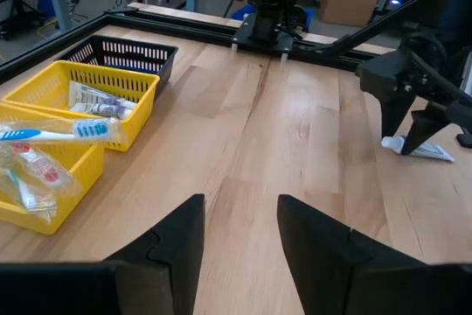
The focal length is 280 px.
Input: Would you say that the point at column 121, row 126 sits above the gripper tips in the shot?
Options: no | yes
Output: yes
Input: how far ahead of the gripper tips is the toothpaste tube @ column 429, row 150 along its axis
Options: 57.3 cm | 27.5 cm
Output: 27.5 cm
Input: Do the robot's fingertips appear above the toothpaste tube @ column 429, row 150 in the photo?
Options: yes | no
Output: no
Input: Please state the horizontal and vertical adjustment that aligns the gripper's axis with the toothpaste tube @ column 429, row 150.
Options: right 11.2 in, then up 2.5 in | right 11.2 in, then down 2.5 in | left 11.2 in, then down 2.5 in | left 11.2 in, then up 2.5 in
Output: right 11.2 in, then down 2.5 in
